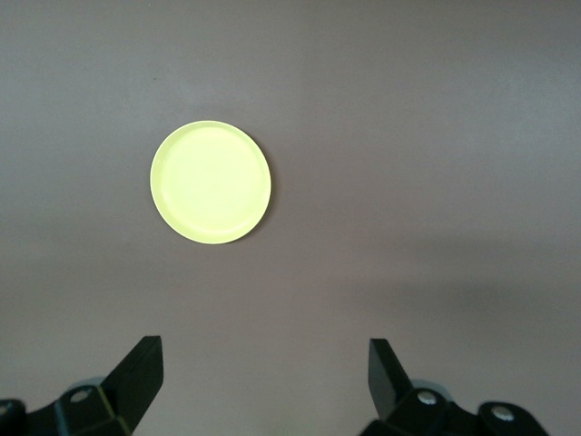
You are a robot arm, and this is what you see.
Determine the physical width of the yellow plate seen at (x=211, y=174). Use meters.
roughly 0.184 m
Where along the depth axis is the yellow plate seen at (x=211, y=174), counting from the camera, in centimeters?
roughly 54.0 cm
